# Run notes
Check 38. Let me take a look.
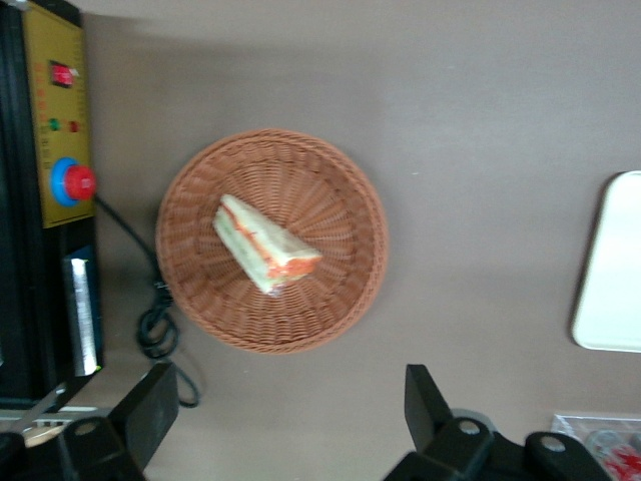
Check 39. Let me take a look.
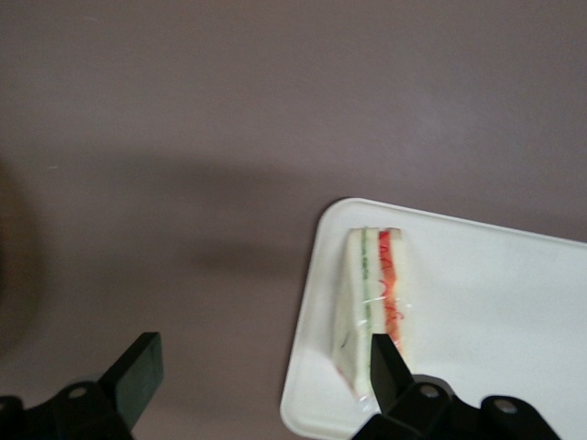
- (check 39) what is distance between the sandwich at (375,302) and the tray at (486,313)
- approx. 14cm
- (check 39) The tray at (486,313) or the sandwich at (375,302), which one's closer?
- the sandwich
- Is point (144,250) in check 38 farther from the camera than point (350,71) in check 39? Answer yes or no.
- yes
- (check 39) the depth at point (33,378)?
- approx. 39cm
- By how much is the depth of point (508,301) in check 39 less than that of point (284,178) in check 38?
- 16cm
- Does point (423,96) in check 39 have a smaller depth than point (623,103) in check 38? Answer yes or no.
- yes
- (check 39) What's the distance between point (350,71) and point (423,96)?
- approx. 7cm
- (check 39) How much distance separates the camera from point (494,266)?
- approx. 35cm
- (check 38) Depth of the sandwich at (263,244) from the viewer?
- approx. 44cm
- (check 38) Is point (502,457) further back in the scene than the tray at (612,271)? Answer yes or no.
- no
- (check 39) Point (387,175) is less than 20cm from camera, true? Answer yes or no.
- no
